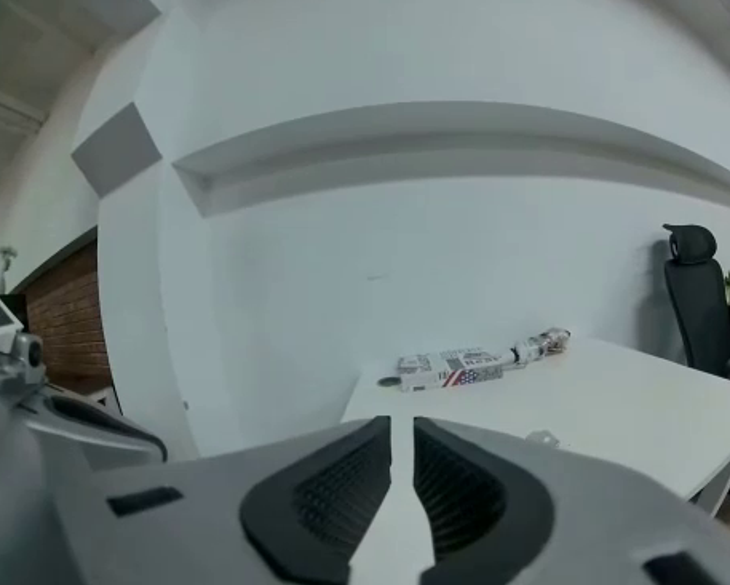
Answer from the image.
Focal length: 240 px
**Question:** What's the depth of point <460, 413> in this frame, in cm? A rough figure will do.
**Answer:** 41 centimetres.

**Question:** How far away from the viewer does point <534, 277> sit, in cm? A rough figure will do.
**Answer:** 66 centimetres.

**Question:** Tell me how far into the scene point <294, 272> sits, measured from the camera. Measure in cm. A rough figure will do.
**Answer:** 76 centimetres.

